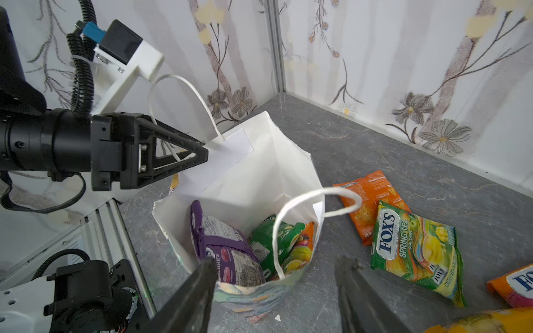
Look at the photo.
gripper left or right of the purple crinkly foil packet @ [219, 242]?
Right

Which horizontal direction in the frame leads the purple crinkly foil packet @ [219, 242] to the orange packet @ [374, 189]?
Right

Which way across the photo must the green-yellow packet @ [415, 251] be dragged so that it reaches the purple crinkly foil packet @ [219, 242]? Answer right or left.
Left

If the robot picked up the purple crinkly foil packet @ [219, 242] and set it down at the orange packet @ [374, 189], would the object move farther from the camera or closer to the camera?
Farther

Down or up in the picture: which way must the purple crinkly foil packet @ [219, 242] go to end up at the orange packet @ [374, 189]?
Up

The direction from the green-yellow packet @ [415, 251] to the orange packet @ [374, 189] in the image: down or up?
Up

